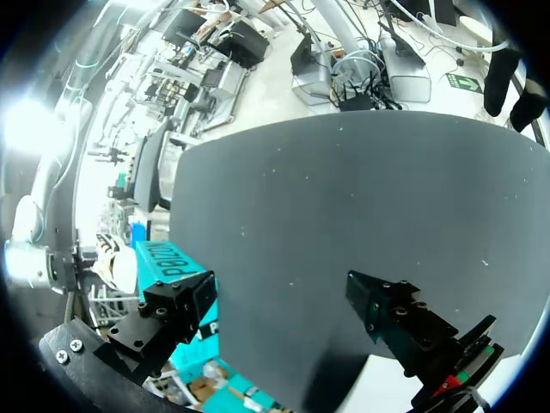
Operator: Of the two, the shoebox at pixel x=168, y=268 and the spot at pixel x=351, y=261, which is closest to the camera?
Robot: It looks like the spot at pixel x=351, y=261 is nearer.
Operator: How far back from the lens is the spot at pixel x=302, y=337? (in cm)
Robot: Around 27 centimeters.
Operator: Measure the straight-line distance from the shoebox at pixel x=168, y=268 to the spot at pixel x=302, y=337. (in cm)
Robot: approx 37 centimeters
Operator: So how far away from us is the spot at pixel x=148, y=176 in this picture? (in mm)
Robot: Roughly 1126 millimeters from the viewpoint.
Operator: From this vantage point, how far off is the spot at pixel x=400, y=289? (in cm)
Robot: That's 7 centimeters.
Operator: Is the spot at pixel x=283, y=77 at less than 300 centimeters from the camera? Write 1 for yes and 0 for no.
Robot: 1
